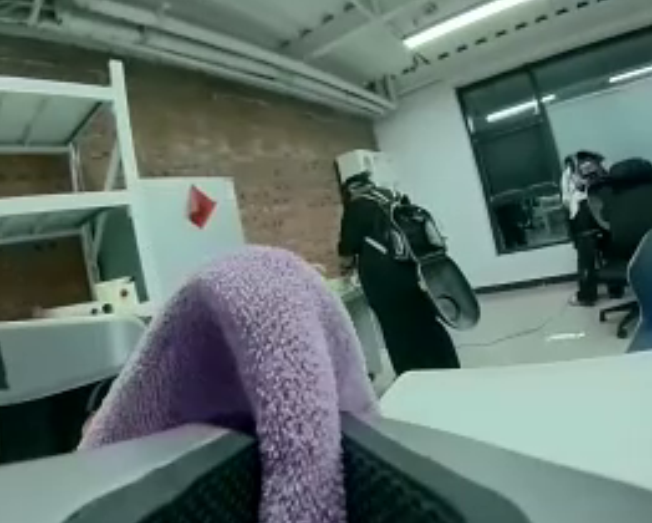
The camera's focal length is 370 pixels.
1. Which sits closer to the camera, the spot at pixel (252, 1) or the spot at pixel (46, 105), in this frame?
the spot at pixel (46, 105)
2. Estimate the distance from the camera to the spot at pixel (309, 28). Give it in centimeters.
296.1cm
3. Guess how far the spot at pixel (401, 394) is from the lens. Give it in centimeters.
75.9cm
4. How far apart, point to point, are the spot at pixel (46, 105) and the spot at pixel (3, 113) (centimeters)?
17.8cm
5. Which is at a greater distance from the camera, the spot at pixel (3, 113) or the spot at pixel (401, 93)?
the spot at pixel (401, 93)
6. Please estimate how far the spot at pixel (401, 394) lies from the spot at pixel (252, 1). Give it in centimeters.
285.0cm
